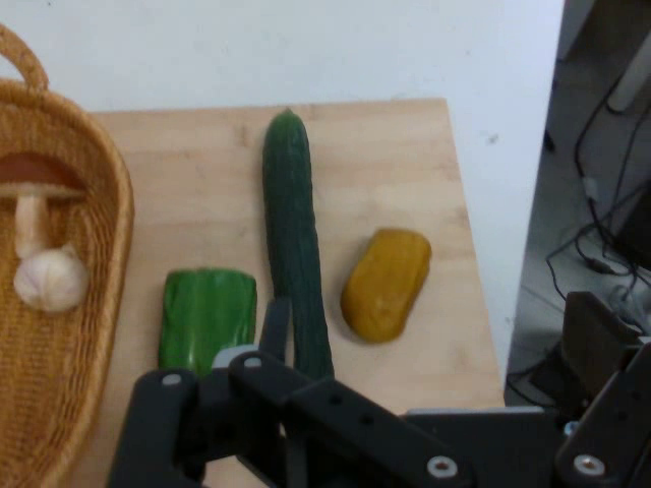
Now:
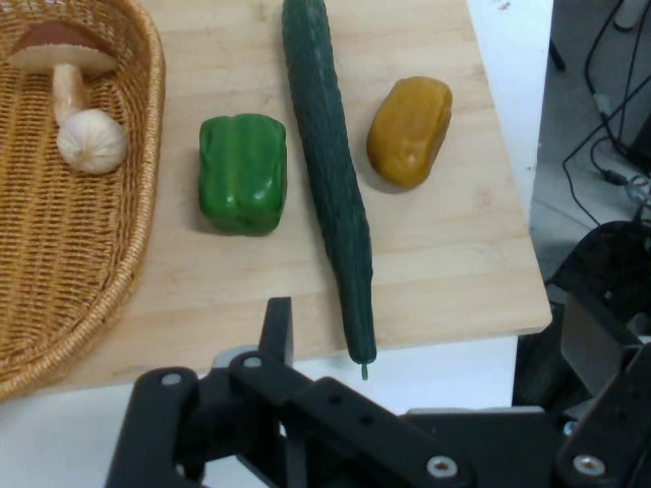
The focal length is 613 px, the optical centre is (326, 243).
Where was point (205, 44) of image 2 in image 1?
[183, 167]
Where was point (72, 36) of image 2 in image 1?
[37, 173]
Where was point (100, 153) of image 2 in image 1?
[58, 297]
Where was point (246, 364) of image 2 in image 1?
on the gripper
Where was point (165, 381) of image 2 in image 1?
on the gripper
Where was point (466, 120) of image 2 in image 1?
[446, 268]
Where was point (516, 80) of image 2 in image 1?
[499, 222]
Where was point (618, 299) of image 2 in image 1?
hidden
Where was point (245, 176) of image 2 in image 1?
[208, 339]
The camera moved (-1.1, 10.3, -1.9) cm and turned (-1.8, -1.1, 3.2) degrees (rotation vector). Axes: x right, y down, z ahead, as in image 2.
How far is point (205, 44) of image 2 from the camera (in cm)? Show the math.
Match in image 1: (183, 167)
Lens distortion: small
With the camera's turn undone = (183, 167) rotated by (1.8, 1.1, -3.2) degrees = (190, 156)
Parallax in y = 156 - 44 = 112 px
Pixels from centre = 156 - 243 = -87 px
Depth = (focal length * move down - pixels from centre * move ahead) / parallax = (613 * 10.3 - (-87) * (-1.9)) / 112 = (6313.9 - 165.3) / 112 = 6148.6 / 112 = 54.9 cm
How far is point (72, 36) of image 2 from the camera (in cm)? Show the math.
Match in image 1: (37, 173)
Lens distortion: small
With the camera's turn undone = (37, 173) rotated by (1.8, 1.1, -3.2) degrees = (46, 170)
Parallax in y = 170 - 36 = 134 px
Pixels from centre = 170 - 243 = -73 px
Depth = (focal length * move down - pixels from centre * move ahead) / parallax = (613 * 10.3 - (-73) * (-1.9)) / 134 = (6313.9 - 138.7) / 134 = 6175.2 / 134 = 46.1 cm
